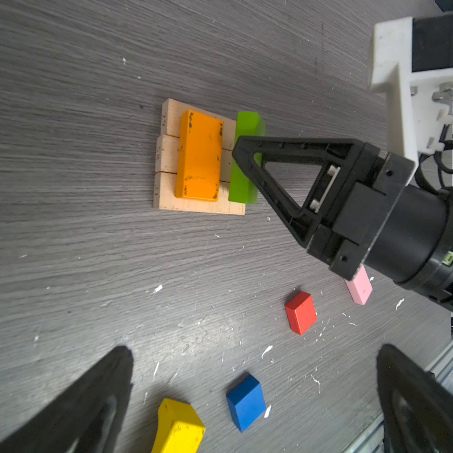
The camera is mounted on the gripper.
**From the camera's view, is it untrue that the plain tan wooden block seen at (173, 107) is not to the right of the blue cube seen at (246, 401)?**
no

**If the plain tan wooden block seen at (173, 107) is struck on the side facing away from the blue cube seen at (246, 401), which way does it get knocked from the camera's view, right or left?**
right

